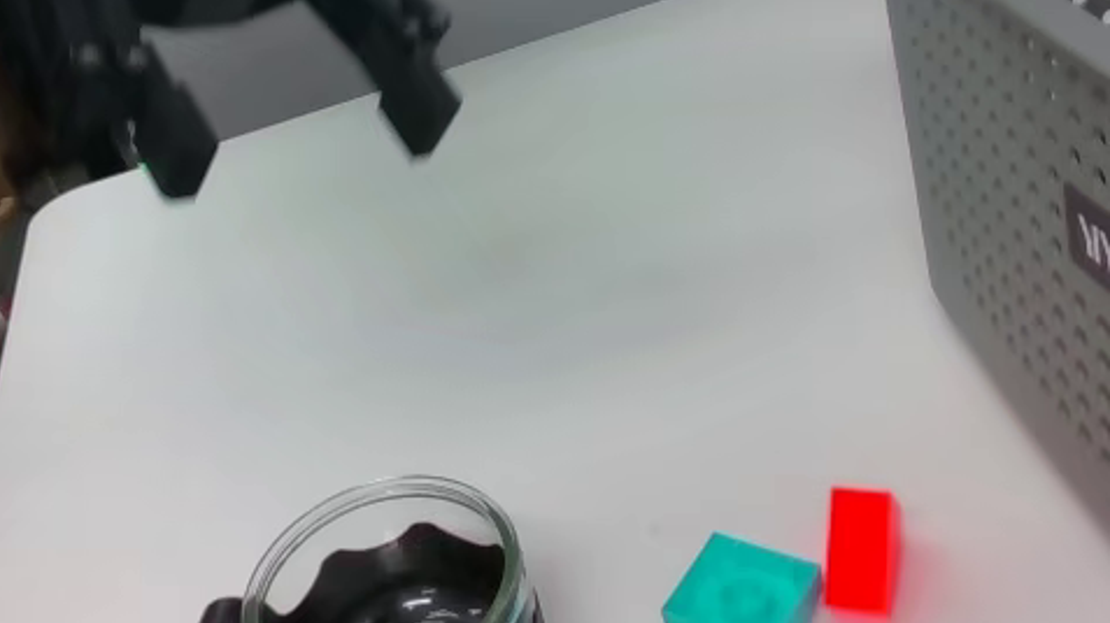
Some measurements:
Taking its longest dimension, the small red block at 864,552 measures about 3 centimeters.
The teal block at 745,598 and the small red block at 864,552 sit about 3 centimeters from each other.
